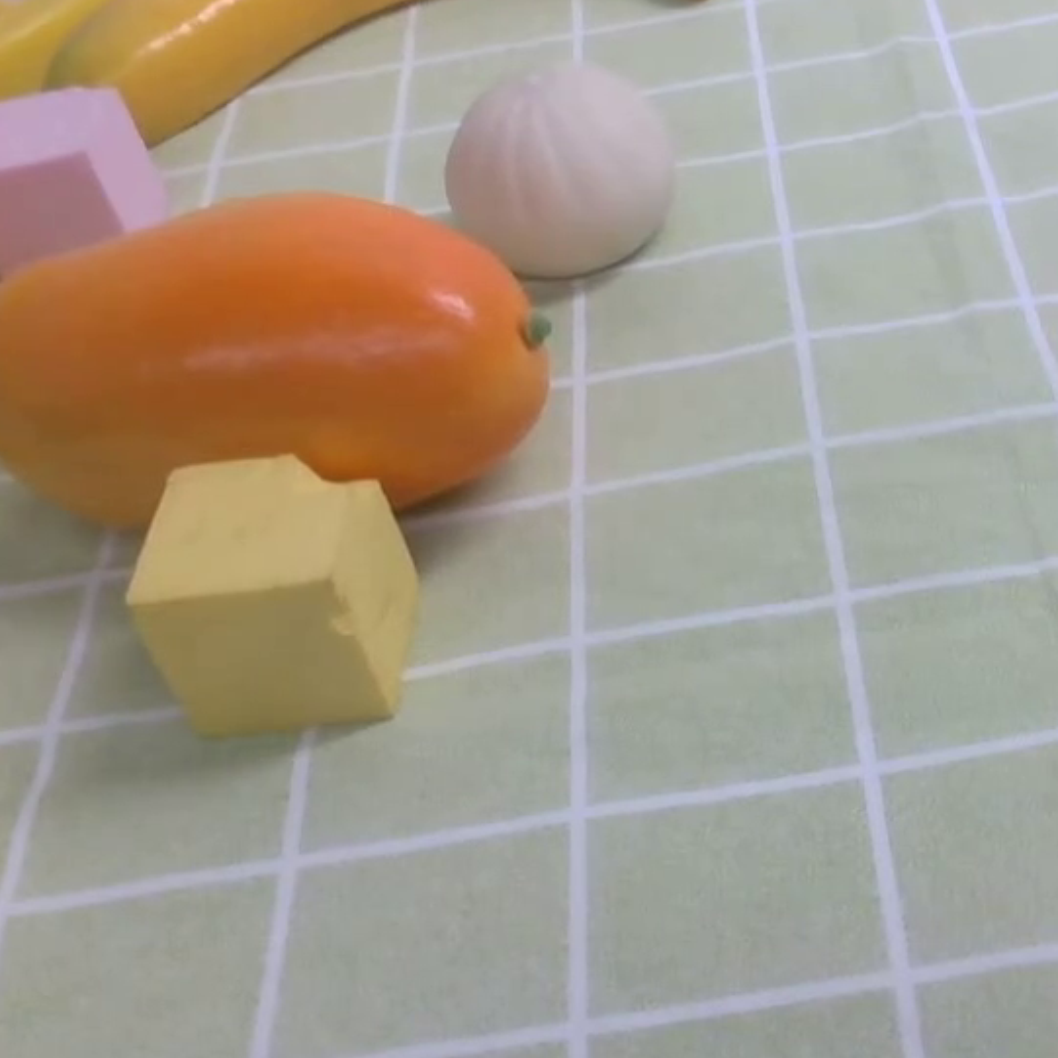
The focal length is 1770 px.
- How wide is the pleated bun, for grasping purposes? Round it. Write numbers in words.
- five centimetres
